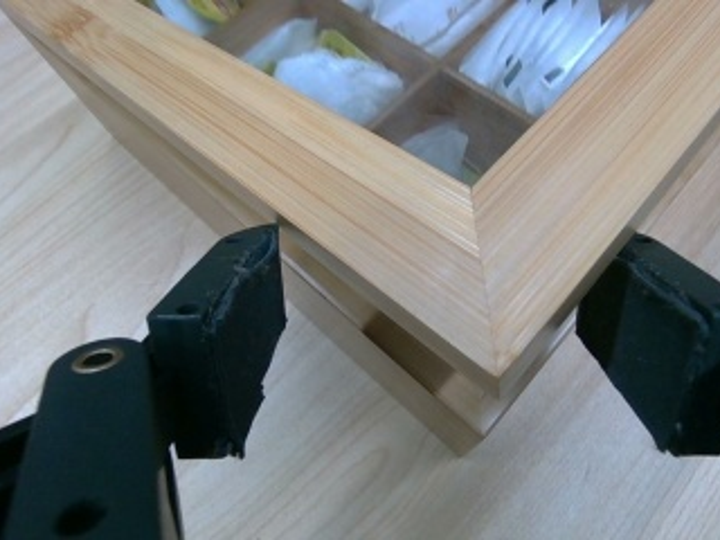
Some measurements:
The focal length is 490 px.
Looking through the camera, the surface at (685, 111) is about 92 millimetres away.
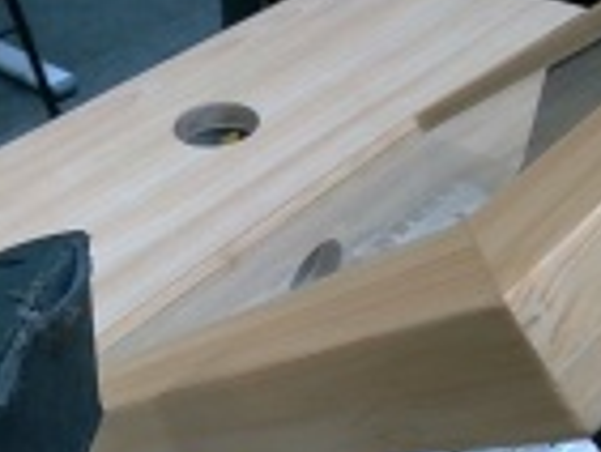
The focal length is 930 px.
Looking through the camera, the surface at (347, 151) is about 512 millimetres away.
